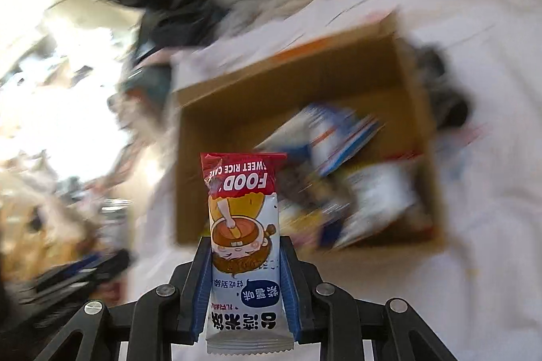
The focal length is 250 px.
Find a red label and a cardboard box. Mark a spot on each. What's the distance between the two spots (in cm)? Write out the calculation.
Red label: pixel (229, 174), depth ≈ 10.8 cm
Cardboard box: pixel (362, 70), depth ≈ 21.4 cm
Difference in the image plane ≈ 17.0 cm
Depth difference = 21.4 - 10.8 = 10.6 cm
Straight-line distance = √(difference in the image plane² + depth difference²) = √(17.0² + 10.6²) = 20.0 cm
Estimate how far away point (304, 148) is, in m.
0.242
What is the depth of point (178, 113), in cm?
31.6
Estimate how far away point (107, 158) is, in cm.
254.6
